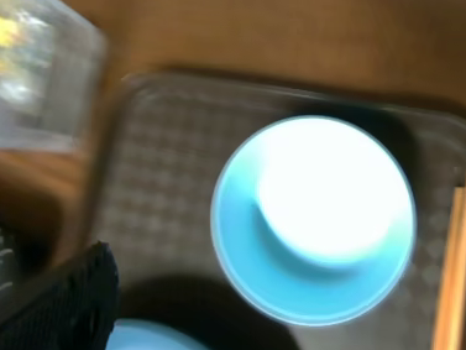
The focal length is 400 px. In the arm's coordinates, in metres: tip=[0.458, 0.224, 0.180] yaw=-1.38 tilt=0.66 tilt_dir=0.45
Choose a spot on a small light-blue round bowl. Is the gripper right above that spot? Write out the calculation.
Small light-blue round bowl: at (314, 220)
Where the gripper would land: (339, 238)
Error right in the image ≈ -0.017 m
Error up in the image ≈ 0.011 m
Image right, in the arm's axes = (cos(yaw), sin(yaw)) = (cos(-1.38), sin(-1.38)) = (0.190, -0.982)
Image up, in the arm's axes = (-sin(yaw), cos(yaw)) = (0.982, 0.190)
Move = error right · image right + error up · image up = -0.017 · (0.190, -0.982) + 0.011 · (0.982, 0.190) = (0.008, 0.019) m
New position = tip + move = (0.458, 0.224) + (0.008, 0.019) = (0.466, 0.243) m
Distance to move = √(0.008² + 0.019²) = 0.021 m
Lined up (within 0.02 m)? 0.021 ≥ 0.02, so no
